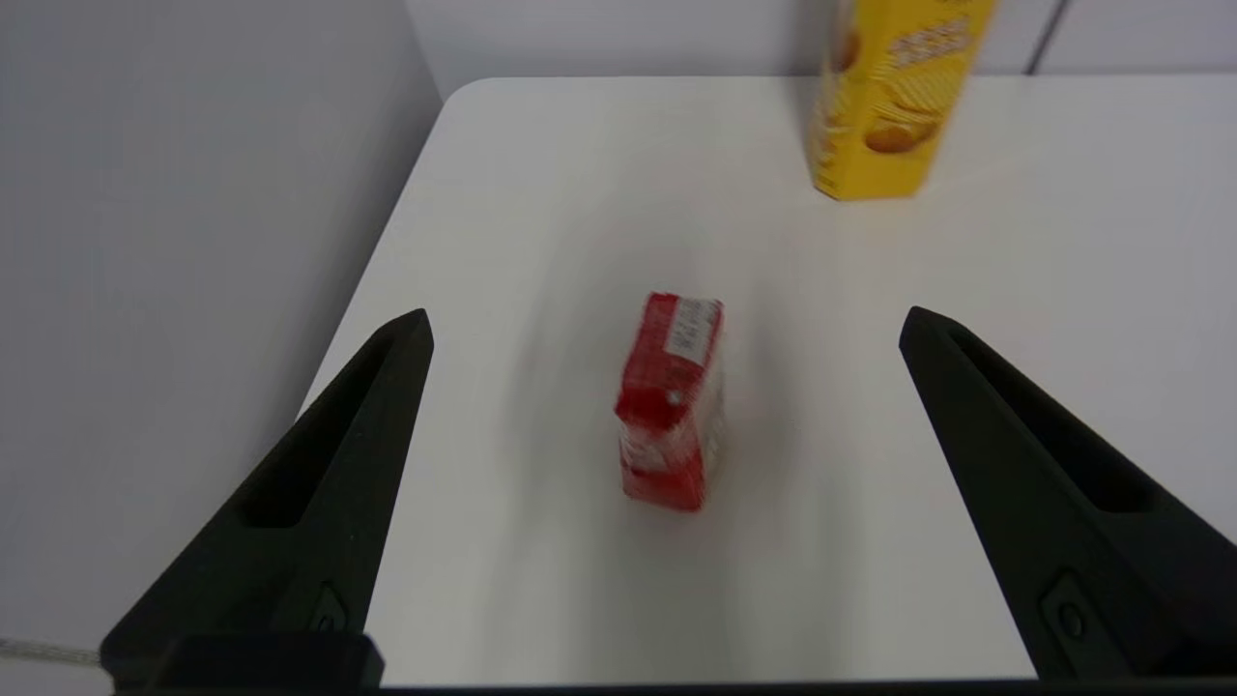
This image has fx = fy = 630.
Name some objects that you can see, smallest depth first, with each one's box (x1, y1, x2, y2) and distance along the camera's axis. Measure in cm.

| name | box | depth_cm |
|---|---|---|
| red and white box | [615, 294, 724, 511] | 19.3 |
| yellow box | [809, 0, 996, 200] | 27.8 |

